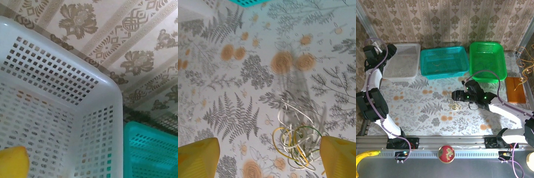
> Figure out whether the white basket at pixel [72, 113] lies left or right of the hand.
Left
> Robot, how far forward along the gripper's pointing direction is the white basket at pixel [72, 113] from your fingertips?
Approx. 27.0cm
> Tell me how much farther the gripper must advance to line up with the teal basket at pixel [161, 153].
Approx. 28.3cm
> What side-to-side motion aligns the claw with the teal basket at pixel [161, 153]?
12.8cm right
